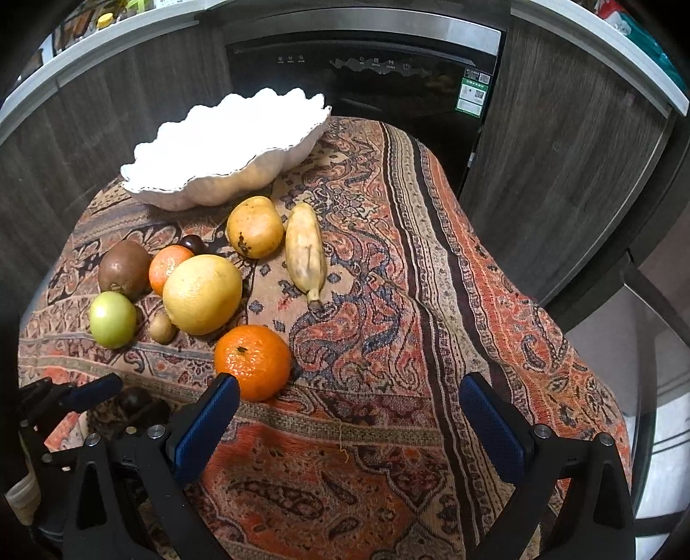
Of the point at column 274, row 154 and the point at column 377, row 189, the one nearer the lens is the point at column 274, row 154.
The point at column 444, row 281 and the point at column 274, row 154 sit about 7.2in from each other.
Between the point at column 448, row 504 and the point at column 293, row 461, the one lying at greater depth is the point at column 293, row 461.
The point at column 444, row 281 is at a depth of 8.0in.
